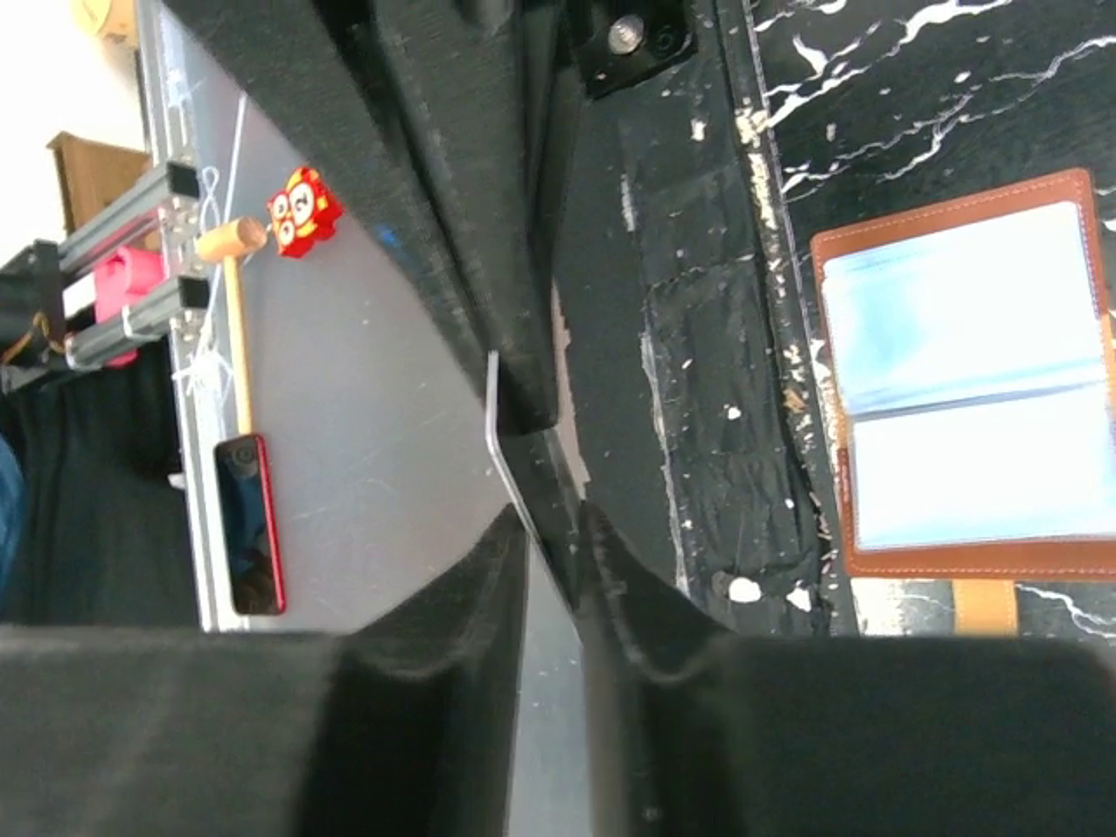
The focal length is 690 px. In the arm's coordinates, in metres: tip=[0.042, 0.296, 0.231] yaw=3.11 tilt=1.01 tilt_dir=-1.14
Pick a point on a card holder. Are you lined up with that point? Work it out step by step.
Card holder: pixel (1029, 387)
Where the gripper would land if it went straight down: (819, 466)
Gap right in the picture ≈ 0.085 m
Gap up in the picture ≈ 0.036 m
Picture right, in the arm's axes = (cos(yaw), sin(yaw)) = (cos(3.11), sin(3.11)) = (-1.000, 0.032)
Picture up, in the arm's axes = (-sin(yaw), cos(yaw)) = (-0.032, -1.000)
Move = gap right * picture right + gap up * picture up = 0.085 * (-1.000, 0.032) + 0.036 * (-0.032, -1.000) = (-0.086, -0.033) m
New position = tip + move = (0.042, 0.296) + (-0.086, -0.033) = (-0.044, 0.263) m
Length of the move = sqrt((-0.086)^2 + (-0.033)^2) = 0.092 m
Lined up (within 0.02 m)? 0.092 >= 0.02, so no
